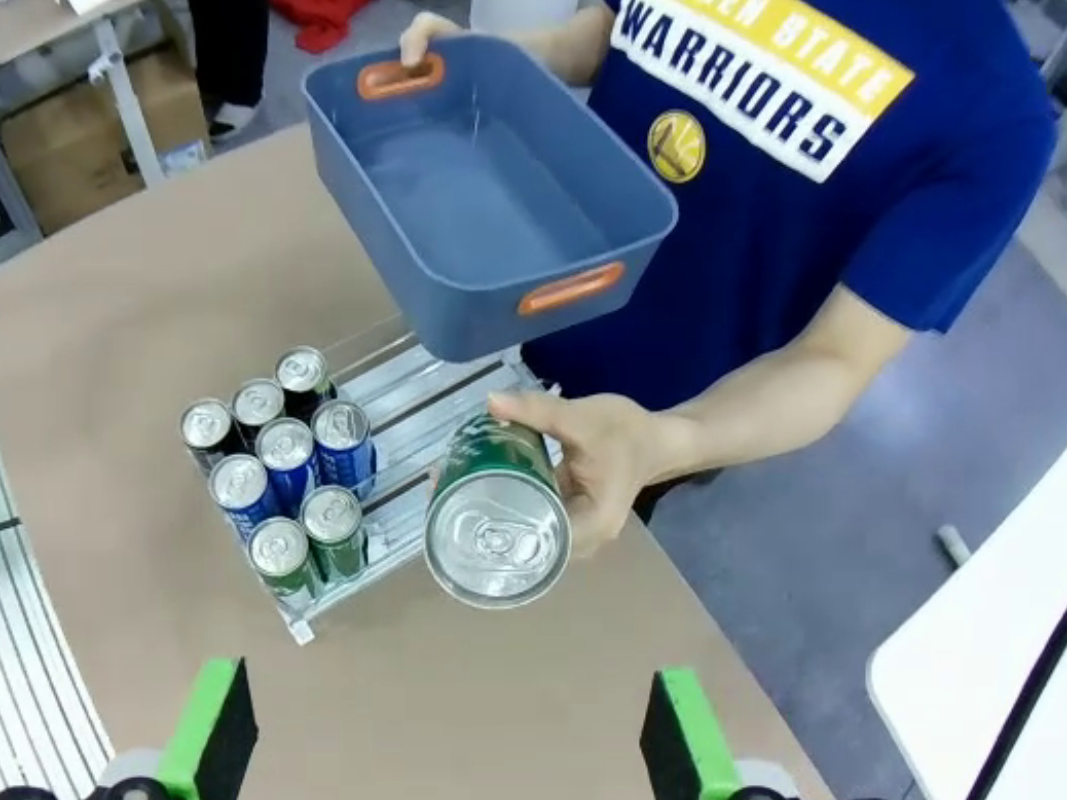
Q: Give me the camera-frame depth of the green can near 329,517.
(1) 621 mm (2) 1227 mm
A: (1) 621 mm
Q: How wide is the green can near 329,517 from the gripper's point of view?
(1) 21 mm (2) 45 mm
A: (2) 45 mm
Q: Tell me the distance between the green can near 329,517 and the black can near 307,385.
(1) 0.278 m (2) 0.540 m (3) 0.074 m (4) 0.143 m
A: (4) 0.143 m
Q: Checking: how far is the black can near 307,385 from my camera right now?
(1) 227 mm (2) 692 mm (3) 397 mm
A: (2) 692 mm
